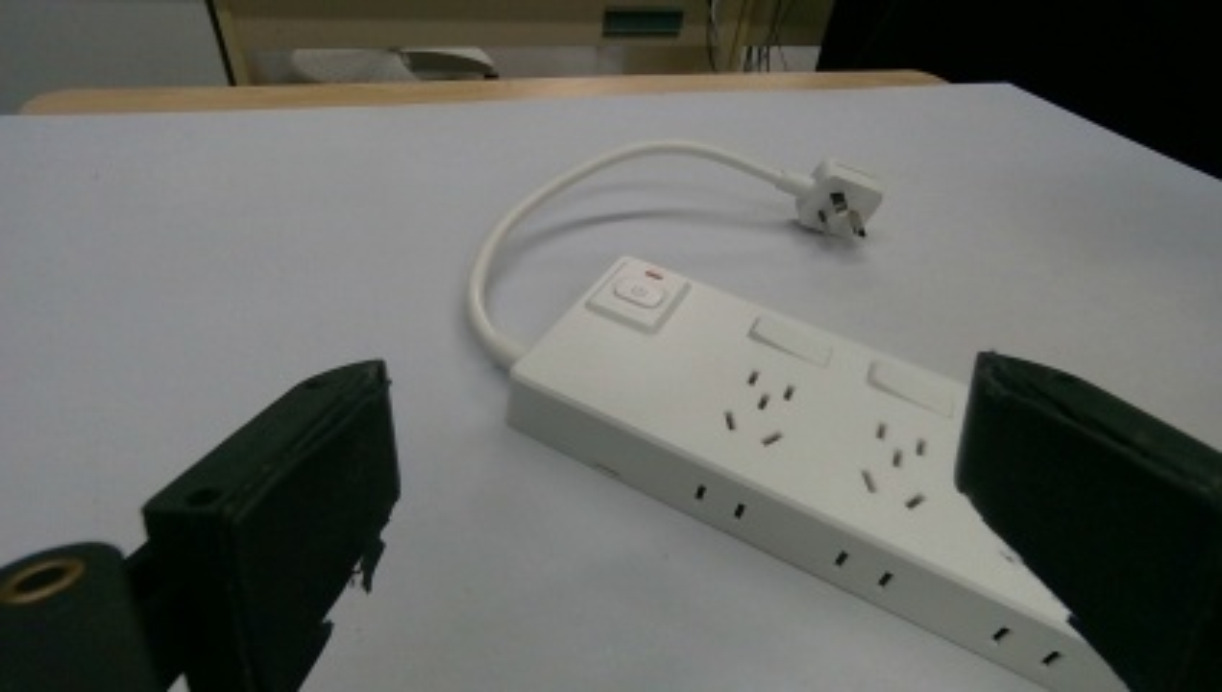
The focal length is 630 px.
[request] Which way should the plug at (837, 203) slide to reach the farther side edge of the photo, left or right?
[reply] left
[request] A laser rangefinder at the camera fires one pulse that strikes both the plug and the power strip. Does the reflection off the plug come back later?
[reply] yes
